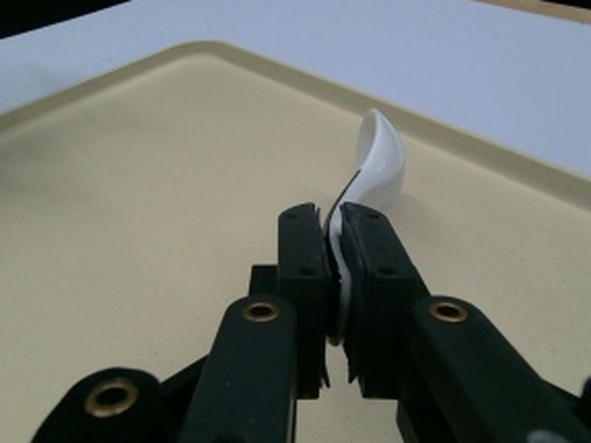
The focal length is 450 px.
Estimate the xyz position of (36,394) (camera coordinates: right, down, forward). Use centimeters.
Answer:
(-9.3, 6.2, 15.8)

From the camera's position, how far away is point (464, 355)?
0.061 meters

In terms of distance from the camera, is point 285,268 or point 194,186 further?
point 194,186

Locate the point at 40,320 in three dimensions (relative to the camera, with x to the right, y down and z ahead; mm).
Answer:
(-105, 41, 182)

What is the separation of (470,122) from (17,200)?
0.861 feet

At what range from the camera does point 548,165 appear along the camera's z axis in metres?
0.213

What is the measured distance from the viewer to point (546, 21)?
373mm

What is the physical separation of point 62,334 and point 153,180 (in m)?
0.098

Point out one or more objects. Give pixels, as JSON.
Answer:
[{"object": "spoon", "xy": [379, 163]}]

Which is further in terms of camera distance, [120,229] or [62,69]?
[62,69]

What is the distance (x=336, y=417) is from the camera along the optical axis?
0.481ft

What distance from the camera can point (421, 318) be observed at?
0.232 ft

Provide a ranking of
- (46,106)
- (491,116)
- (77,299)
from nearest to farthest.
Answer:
(77,299) < (491,116) < (46,106)

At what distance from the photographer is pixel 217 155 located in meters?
0.259

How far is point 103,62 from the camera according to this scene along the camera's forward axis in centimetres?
37.3

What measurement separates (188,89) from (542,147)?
0.759 feet

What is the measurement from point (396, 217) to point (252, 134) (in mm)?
107

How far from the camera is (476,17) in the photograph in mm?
387
